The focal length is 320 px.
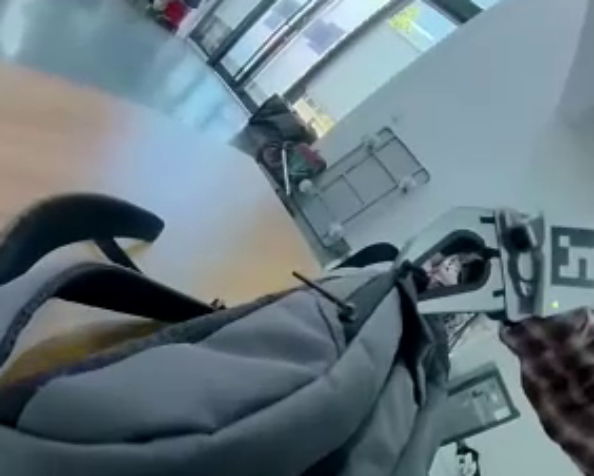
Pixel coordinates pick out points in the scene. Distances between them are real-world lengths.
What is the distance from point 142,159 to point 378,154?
2.794 metres

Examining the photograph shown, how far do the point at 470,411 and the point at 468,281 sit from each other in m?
2.383

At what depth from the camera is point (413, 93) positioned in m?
3.138

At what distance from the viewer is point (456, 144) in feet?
9.469

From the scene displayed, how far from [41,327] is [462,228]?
42.0 centimetres

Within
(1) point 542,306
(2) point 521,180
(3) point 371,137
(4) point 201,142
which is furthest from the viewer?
(3) point 371,137

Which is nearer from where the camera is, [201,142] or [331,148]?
[201,142]

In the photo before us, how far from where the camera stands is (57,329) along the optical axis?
26.2 centimetres

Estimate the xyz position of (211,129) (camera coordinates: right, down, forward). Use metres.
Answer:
(-0.831, -1.136, 3.299)

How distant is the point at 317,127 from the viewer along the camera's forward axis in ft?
12.822

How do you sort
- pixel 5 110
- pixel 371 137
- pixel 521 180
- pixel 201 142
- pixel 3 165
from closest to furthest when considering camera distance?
pixel 3 165 < pixel 5 110 < pixel 201 142 < pixel 521 180 < pixel 371 137

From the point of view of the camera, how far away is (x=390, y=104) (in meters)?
3.214

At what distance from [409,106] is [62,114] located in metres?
3.177

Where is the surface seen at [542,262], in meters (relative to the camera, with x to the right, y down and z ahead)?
(0.223, 0.007, 0.266)

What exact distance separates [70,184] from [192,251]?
22.6 centimetres

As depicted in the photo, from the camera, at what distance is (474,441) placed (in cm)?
223.4

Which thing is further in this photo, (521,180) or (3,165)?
(521,180)

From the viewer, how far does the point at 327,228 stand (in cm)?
305.0

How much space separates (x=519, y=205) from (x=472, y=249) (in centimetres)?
285.6

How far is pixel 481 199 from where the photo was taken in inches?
106.64

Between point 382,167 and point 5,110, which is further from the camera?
point 382,167

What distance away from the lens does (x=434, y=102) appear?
9.971 feet

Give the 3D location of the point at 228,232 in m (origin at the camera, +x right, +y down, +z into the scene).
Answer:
(-0.145, -0.015, 0.689)
